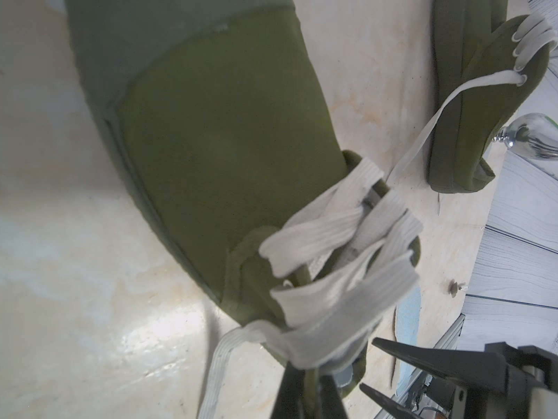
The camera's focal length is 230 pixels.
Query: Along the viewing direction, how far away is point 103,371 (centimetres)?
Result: 12.2 cm or so.
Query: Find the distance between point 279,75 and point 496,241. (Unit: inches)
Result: About 33.3 in apart.
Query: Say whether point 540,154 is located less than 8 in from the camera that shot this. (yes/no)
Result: no
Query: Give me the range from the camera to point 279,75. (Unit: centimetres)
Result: The camera is 10.1 cm from point 279,75.
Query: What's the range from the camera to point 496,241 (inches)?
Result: Around 24.8 in.
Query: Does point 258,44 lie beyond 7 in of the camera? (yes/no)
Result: no
